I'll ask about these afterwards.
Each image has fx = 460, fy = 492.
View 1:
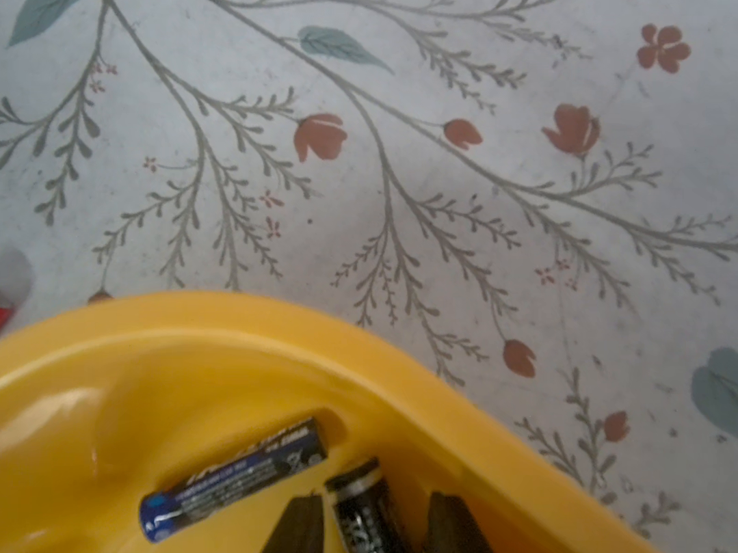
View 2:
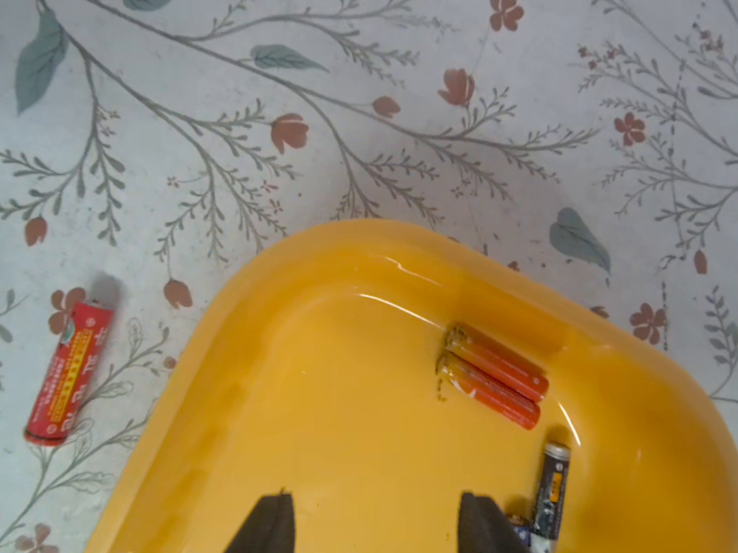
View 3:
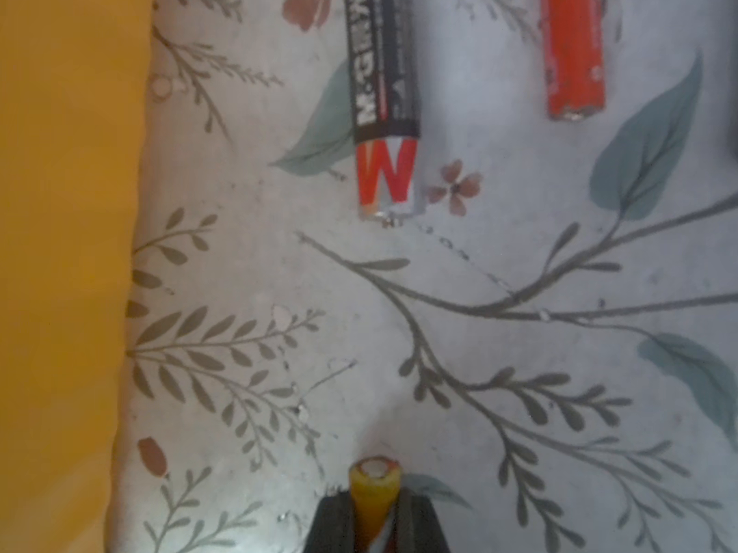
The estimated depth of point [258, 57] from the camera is 0.10 m.
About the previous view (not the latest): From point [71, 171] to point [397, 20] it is 0.15 m.
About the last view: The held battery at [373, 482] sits 0.09 m from the camera.
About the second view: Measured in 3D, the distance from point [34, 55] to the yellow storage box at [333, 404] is 0.18 m.
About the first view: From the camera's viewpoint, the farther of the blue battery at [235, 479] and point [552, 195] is point [552, 195].
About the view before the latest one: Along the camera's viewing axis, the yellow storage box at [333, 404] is 0.18 m out.
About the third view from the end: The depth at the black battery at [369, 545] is 0.10 m.
